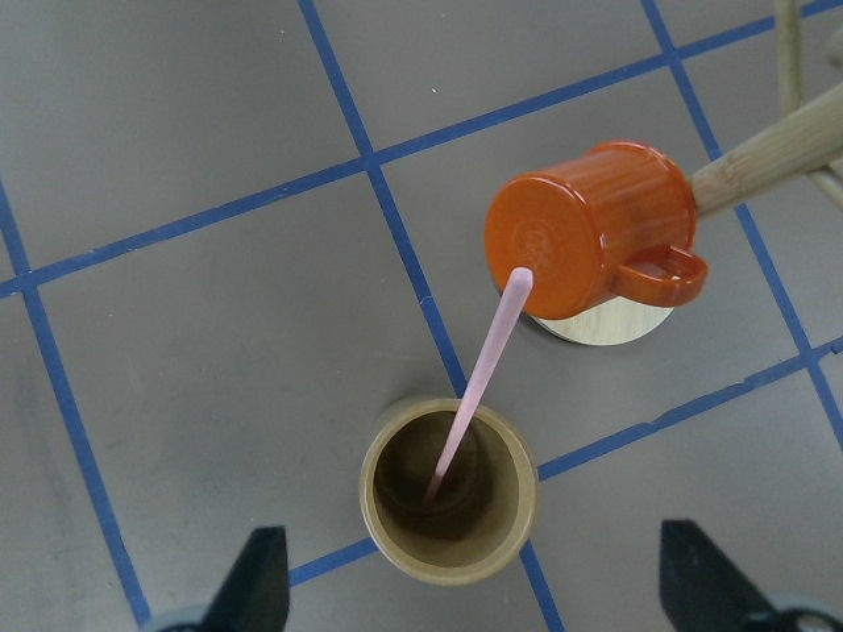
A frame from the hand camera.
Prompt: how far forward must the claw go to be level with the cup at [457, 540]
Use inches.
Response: About 6.1 in.

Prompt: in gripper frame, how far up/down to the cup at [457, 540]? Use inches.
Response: Down: 3.1 in.

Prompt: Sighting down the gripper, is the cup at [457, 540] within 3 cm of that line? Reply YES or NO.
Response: NO.

